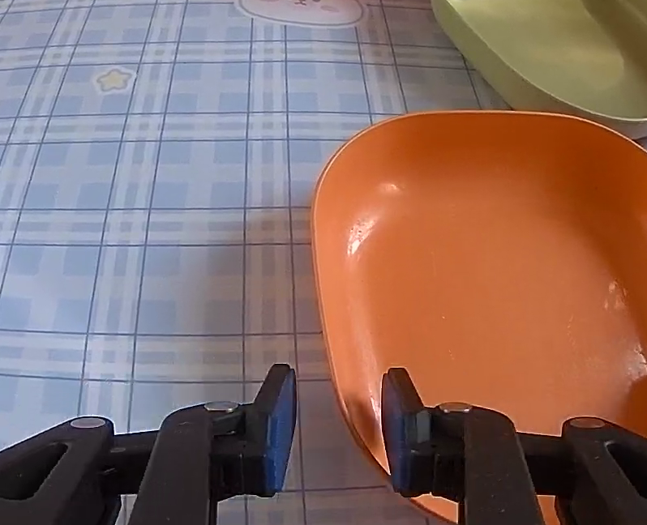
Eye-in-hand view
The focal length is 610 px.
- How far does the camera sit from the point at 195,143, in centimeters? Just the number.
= 23.9
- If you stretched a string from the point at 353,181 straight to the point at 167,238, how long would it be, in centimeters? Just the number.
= 7.0
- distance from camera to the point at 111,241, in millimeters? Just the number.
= 210
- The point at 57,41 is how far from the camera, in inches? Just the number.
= 10.6
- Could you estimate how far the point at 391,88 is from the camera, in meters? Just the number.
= 0.266
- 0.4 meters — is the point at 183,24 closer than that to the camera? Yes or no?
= yes
